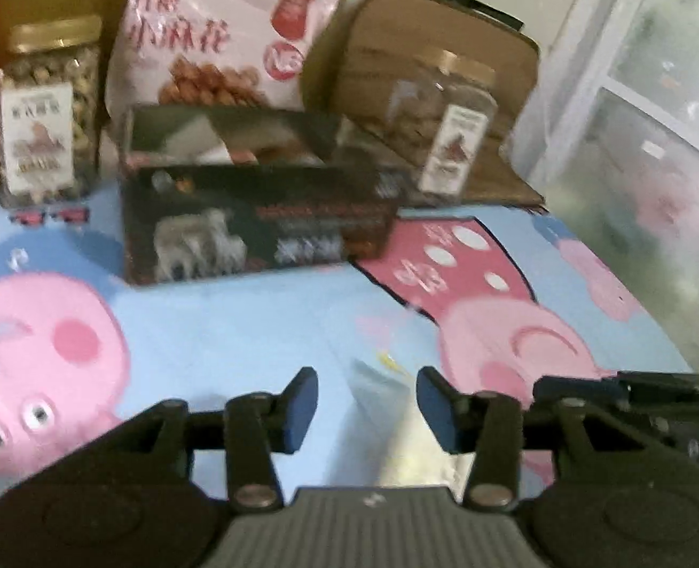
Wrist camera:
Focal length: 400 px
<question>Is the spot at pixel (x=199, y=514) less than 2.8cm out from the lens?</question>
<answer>Nope</answer>
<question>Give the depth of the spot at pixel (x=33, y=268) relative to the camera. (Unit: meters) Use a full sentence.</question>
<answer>Looking through the camera, the spot at pixel (x=33, y=268) is about 0.206m away.</answer>
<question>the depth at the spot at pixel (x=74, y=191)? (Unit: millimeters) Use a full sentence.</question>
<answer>The spot at pixel (x=74, y=191) sits 269mm from the camera.</answer>
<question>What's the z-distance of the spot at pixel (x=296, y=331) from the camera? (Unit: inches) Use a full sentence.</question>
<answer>The depth of the spot at pixel (x=296, y=331) is 9.4in.</answer>
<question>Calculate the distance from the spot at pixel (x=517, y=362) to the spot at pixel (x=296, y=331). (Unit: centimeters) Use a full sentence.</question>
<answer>The spot at pixel (x=517, y=362) and the spot at pixel (x=296, y=331) are 16.3cm apart.</answer>
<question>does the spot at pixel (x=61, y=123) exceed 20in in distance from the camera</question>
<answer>Nope</answer>
